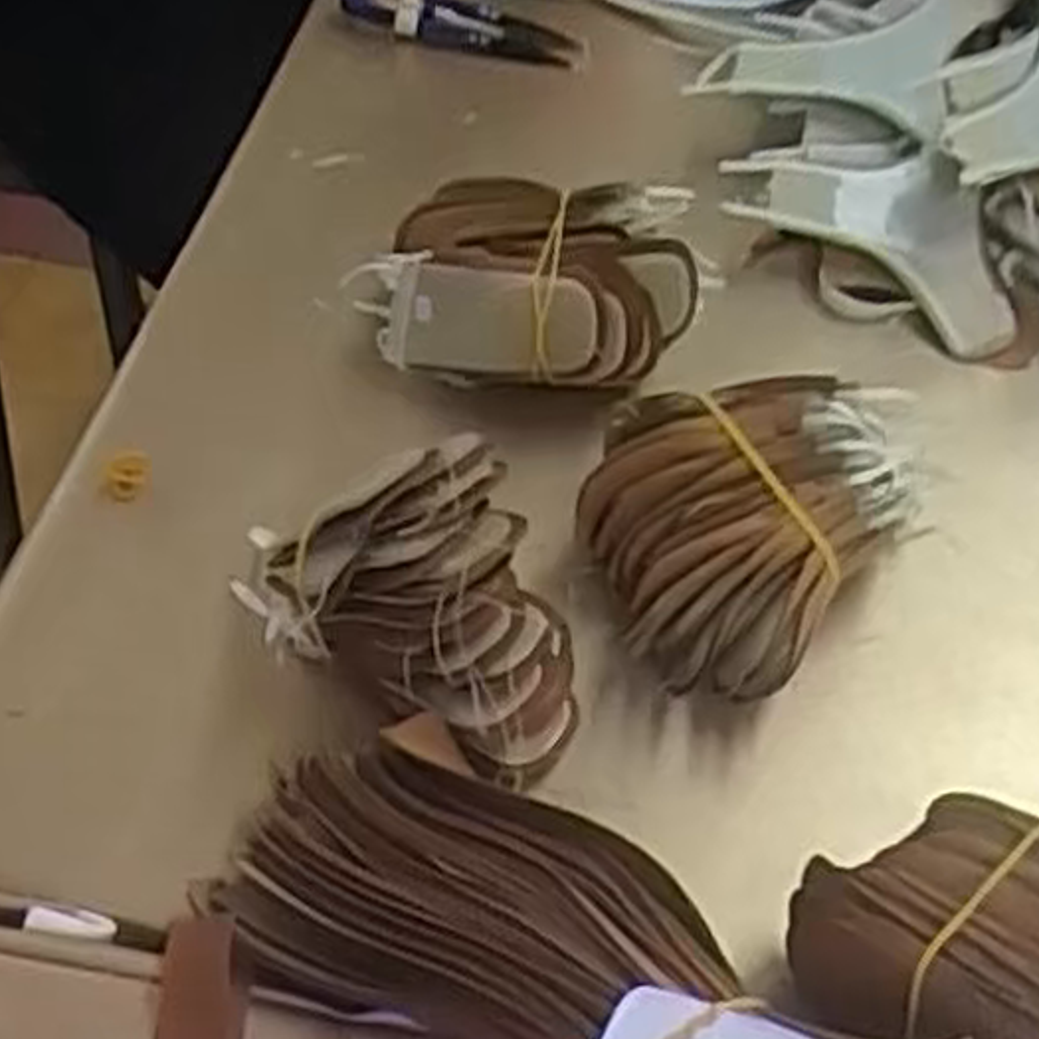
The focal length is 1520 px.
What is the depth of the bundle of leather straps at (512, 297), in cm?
49.0
